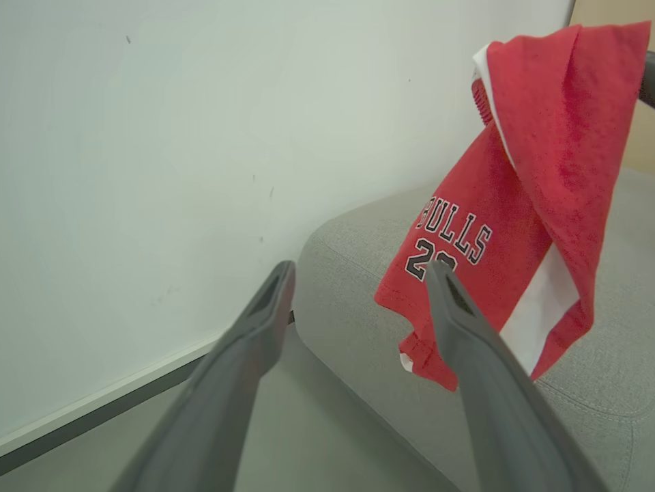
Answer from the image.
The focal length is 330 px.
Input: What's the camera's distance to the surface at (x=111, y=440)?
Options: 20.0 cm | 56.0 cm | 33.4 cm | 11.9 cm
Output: 56.0 cm
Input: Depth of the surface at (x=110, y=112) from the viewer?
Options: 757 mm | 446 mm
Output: 446 mm
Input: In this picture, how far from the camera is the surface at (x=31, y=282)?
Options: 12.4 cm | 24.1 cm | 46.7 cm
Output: 46.7 cm
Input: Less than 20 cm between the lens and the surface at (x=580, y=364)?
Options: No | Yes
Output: No
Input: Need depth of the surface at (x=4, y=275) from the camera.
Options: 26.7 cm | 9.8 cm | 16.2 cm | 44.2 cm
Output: 44.2 cm
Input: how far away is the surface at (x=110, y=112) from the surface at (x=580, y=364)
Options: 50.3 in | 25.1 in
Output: 25.1 in
